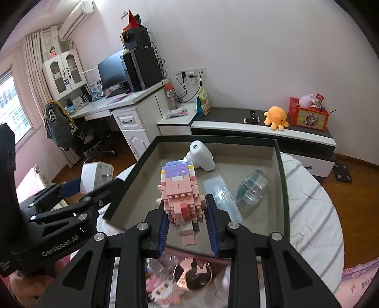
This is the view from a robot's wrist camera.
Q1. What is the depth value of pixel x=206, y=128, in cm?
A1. About 104.5 cm

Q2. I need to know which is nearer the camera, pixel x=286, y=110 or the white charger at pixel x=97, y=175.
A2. The white charger at pixel x=97, y=175

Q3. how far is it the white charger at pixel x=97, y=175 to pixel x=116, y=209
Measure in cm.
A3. About 12.5 cm

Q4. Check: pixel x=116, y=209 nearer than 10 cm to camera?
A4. No

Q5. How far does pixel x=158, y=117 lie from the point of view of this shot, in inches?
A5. About 46.9 in

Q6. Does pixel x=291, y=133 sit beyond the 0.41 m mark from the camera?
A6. Yes

